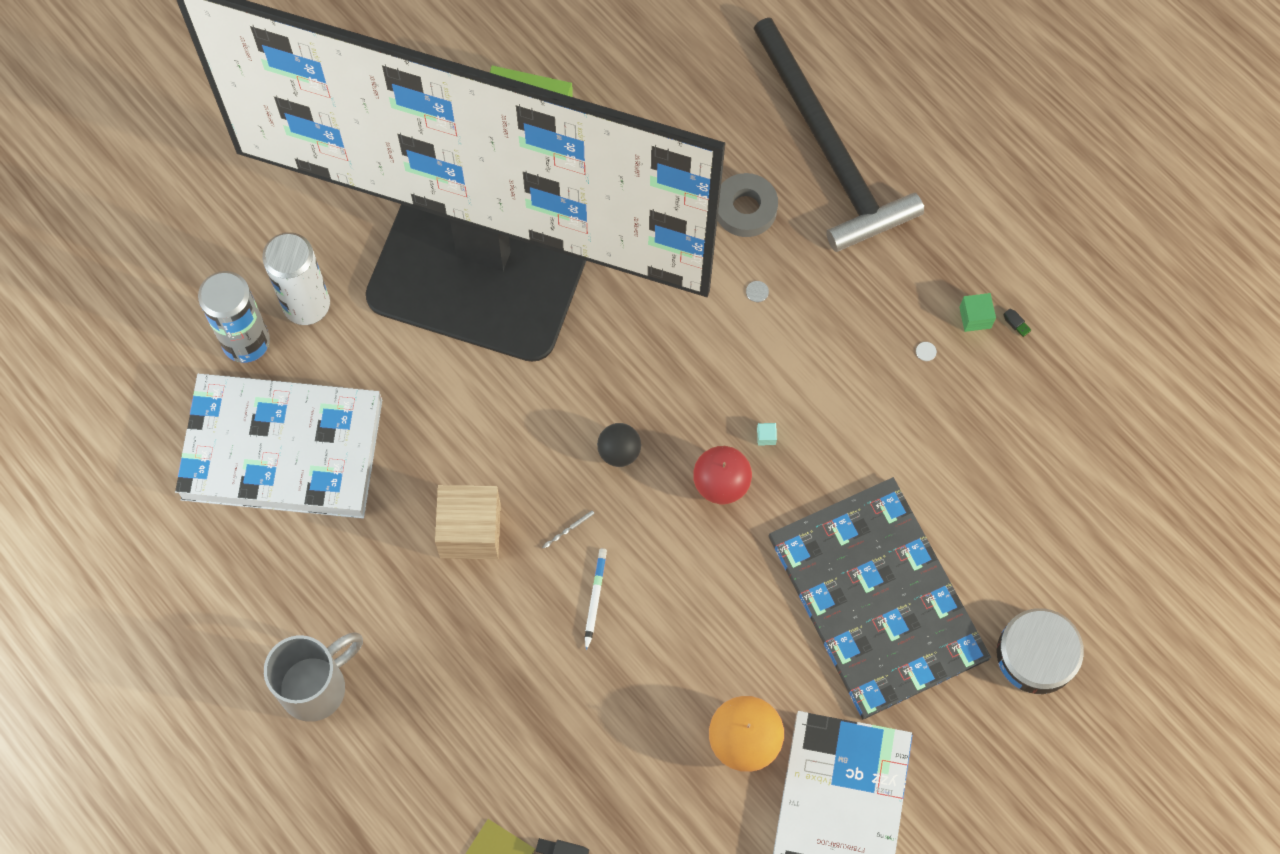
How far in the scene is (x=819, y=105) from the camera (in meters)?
2.231

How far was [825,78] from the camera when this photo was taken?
2.269 m

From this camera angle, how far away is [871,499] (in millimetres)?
2082

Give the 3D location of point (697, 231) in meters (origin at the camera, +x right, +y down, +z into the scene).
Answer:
(0.056, -0.190, 1.894)

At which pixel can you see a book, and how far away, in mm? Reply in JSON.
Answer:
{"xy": [279, 446], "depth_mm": 2079}

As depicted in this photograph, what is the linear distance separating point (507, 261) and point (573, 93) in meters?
0.230

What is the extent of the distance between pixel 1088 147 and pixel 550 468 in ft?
2.383

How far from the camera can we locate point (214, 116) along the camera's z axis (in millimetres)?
2245

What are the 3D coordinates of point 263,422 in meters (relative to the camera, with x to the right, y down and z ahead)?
(-0.403, -0.005, 2.088)

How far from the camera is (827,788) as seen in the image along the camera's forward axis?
1.969m

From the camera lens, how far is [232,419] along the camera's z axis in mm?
2089

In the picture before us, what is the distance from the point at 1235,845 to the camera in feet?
6.475

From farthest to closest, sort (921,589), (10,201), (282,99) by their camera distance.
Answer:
(10,201)
(921,589)
(282,99)

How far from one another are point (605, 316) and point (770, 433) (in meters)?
0.230

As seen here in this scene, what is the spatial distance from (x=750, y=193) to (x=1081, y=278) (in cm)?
38.3

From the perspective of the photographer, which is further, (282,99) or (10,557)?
(10,557)

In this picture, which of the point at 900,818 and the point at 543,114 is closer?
the point at 543,114

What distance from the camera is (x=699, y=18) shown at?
2.295m
